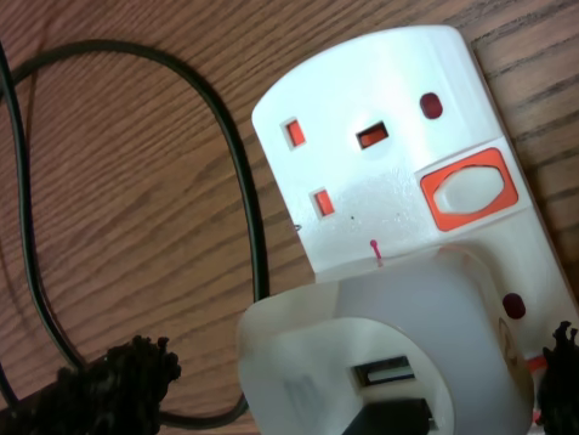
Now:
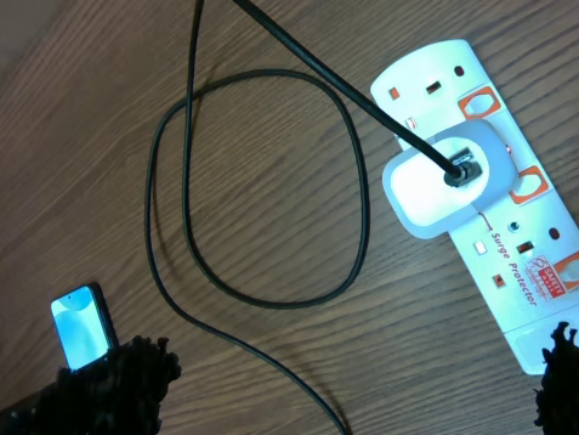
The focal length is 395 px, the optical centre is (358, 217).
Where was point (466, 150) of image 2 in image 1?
[402, 360]
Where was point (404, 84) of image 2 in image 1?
[315, 116]
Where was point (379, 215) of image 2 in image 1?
hidden
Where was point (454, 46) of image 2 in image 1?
[429, 44]
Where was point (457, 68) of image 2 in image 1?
[427, 99]
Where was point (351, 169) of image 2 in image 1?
[242, 240]
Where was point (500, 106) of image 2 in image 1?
[517, 197]
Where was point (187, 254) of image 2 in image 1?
[36, 307]
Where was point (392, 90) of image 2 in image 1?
[292, 125]
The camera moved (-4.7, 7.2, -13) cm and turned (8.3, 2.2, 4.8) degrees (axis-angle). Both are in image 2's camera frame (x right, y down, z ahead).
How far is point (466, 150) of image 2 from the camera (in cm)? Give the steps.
Same point in image 1: (402, 360)
Lens distortion: small
With the camera's turn undone = (402, 360) rotated by (-8.3, -2.2, -4.8) degrees = (404, 424)
Disparity in y = 424 - 150 = 274 px
Pixels from centre = 424 - 217 = 207 px
Depth = (focal length * move down - pixels from centre * move ahead) / disparity = (395 * 7.2 - 207 * (-13)) / 274 = (2844 - (-2691)) / 274 = 5535 / 274 = 20.2 cm
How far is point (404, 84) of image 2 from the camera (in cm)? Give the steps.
Same point in image 1: (315, 116)
Lens distortion: small
With the camera's turn undone = (315, 116) rotated by (-8.3, -2.2, -4.8) degrees = (295, 179)
Disparity in x = 295 - 404 = -109 px
Pixels from centre = 295 - 358 = -63 px
Depth = (focal length * move right - pixels from centre * move ahead) / disparity = (395 * (-4.7) - (-63) * (-13)) / (-109) = (-1856.5 - 819) / (-109) = -2675.5 / (-109) = 24.5 cm
